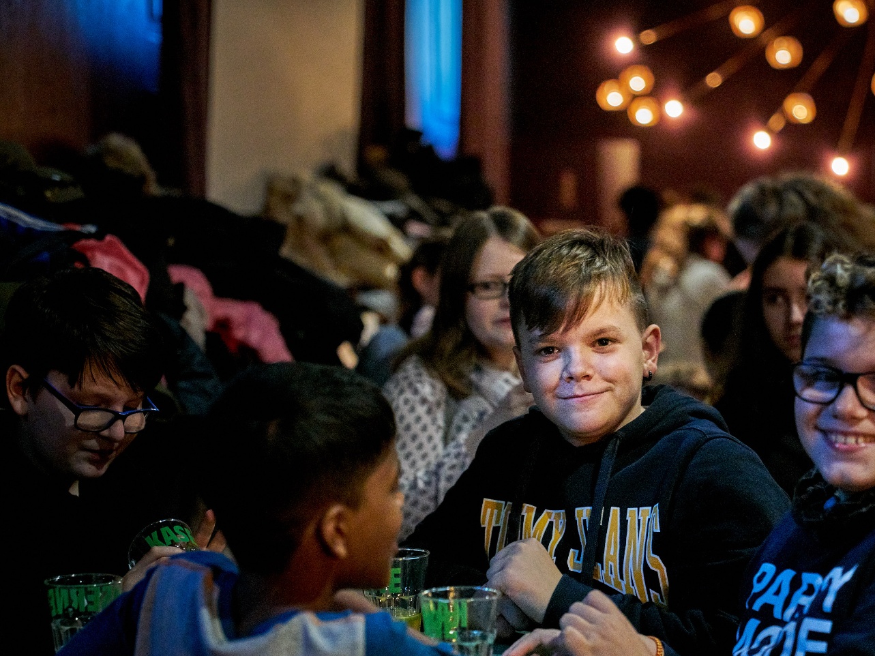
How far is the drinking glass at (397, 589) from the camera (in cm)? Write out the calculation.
Edges: (409, 548), (410, 627)
True size ≈ 14.7 cm
Size in pixels = sqrt((410 - 409)^2 + (627 - 548)^2) = 79 px
Focal length ≈ 1180 px
Depth = focal length * true size / size in pixels = 1180 * 14.7 / 79 = 219.6 cm
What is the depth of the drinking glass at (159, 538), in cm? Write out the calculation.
Edges: (127, 553), (192, 534)
True size ≈ 12.5 cm
Size in pixels = sqrt((192 - 127)^2 + (553 - 534)^2) = 68 px
Depth = focal length * true size / size in pixels = 1180 * 12.5 / 68 = 216.9 cm
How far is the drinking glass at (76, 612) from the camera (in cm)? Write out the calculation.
Edges: (56, 575), (56, 652)
True size ≈ 12.6 cm
Size in pixels = 652 - 575 = 77 px
Depth = focal length * true size / size in pixels = 1180 * 12.6 / 77 = 193.1 cm
